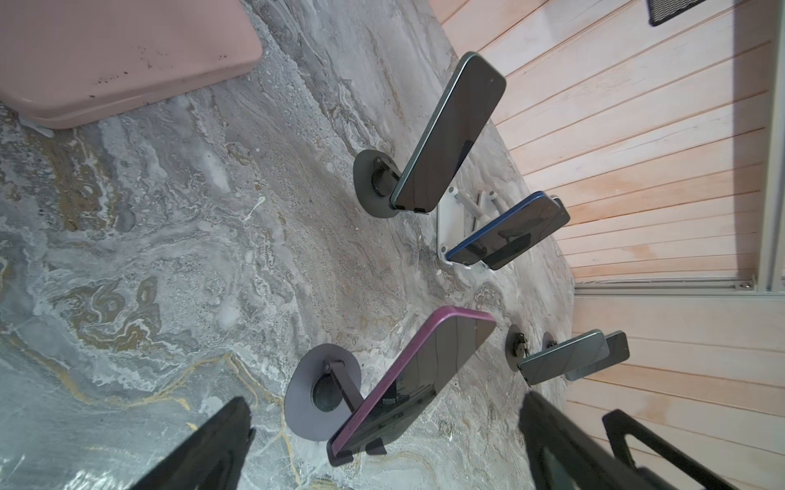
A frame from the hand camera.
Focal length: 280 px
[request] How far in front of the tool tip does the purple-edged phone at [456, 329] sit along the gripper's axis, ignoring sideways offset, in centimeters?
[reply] roughly 7.6 centimeters
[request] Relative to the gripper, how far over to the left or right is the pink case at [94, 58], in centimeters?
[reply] 17.4 centimeters left
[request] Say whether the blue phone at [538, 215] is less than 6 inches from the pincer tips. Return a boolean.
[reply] false
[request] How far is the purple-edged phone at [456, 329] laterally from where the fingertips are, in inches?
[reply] 1.9 inches right
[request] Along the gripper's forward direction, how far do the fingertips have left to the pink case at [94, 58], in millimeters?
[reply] roughly 140 millimeters
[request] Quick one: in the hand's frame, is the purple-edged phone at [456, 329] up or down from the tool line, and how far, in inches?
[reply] 1.3 inches down
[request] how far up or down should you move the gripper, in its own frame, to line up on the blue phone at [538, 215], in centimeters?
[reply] 3.1 centimeters down
